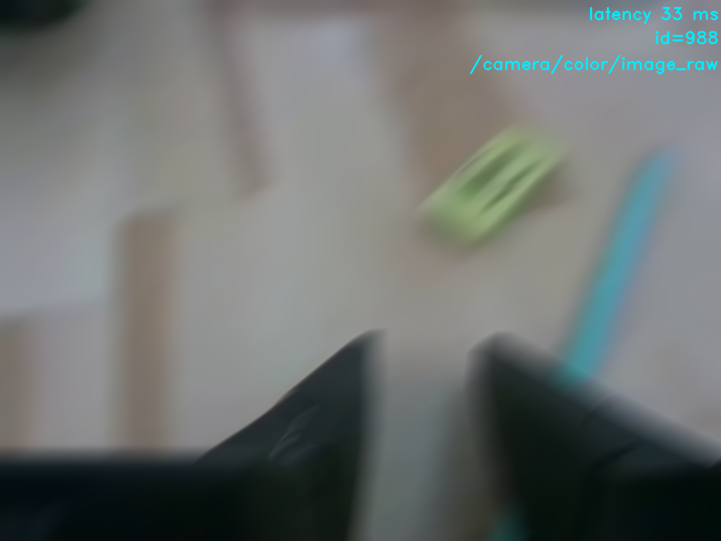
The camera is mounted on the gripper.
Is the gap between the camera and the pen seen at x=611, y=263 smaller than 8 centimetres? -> no
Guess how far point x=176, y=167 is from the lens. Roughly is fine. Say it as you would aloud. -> fifteen centimetres
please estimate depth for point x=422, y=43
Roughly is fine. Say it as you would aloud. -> nineteen centimetres
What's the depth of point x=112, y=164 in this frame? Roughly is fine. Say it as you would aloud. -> fifteen centimetres
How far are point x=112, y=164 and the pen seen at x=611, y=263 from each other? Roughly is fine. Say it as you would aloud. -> fifteen centimetres
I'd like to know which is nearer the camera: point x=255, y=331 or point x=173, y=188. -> point x=255, y=331
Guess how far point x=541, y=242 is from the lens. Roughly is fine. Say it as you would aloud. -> fourteen centimetres
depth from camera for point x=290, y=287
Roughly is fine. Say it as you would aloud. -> thirteen centimetres
